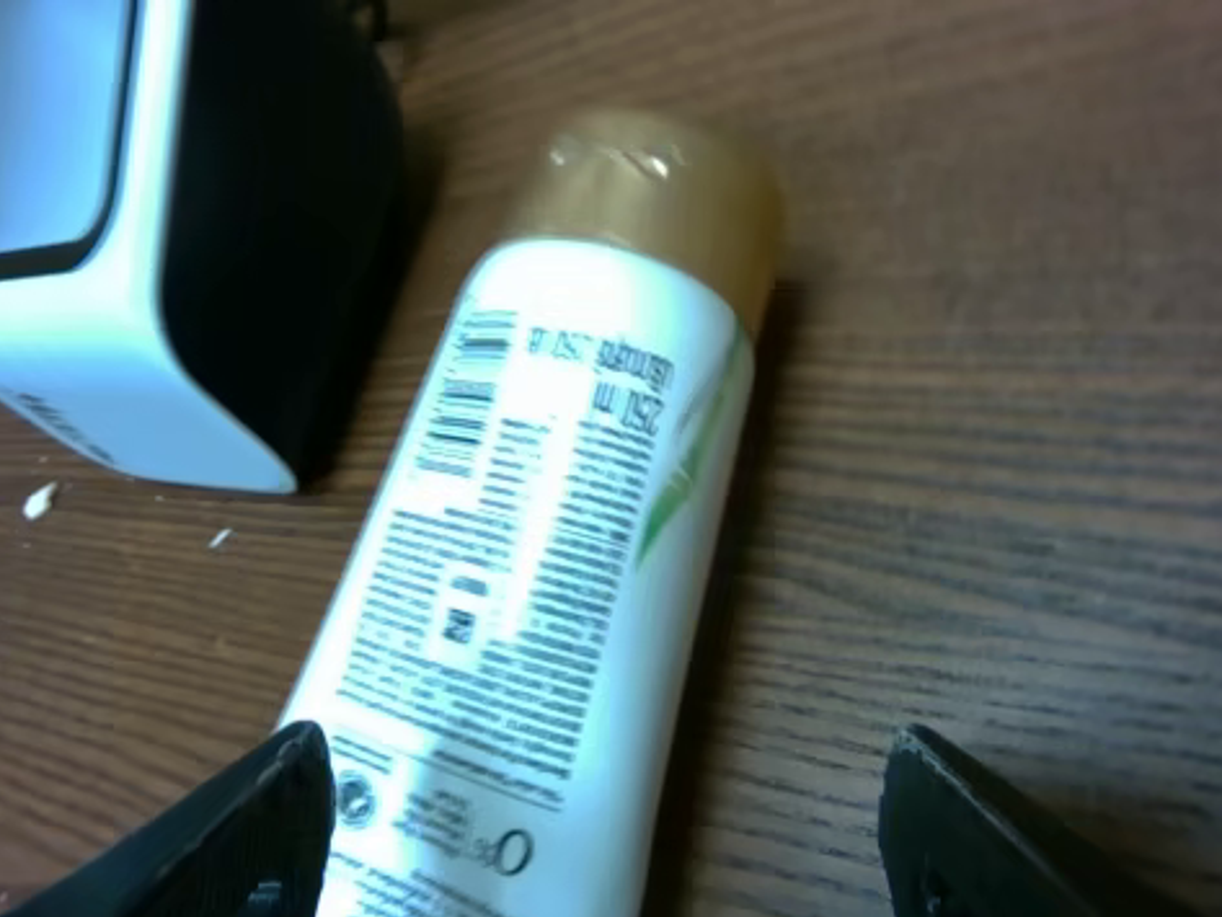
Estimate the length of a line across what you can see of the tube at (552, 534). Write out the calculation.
True span ~ 5.0 cm
Edges: (378, 497), (707, 567)
Span in the image = sqrt((707 - 378)**2 + (567 - 497)**2) = 336 px
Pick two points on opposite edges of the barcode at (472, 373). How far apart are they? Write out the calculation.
True span ~ 2.6 cm
Edges: (444, 472), (490, 311)
Span in the image = sqrt((490 - 444)**2 + (472 - 311)**2) = 167 px
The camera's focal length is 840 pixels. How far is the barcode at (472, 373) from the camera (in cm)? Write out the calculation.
Distance from the camera = focal length * true span / span in the image = 840 * 2.6 / 167 = 13.1 cm
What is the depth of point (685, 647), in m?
0.120
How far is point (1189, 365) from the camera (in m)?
0.123
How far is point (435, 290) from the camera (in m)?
0.211
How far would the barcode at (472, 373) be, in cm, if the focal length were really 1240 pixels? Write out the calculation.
Distance from the camera = focal length * true span / span in the image = 1240 * 2.6 / 167 = 19.3 cm
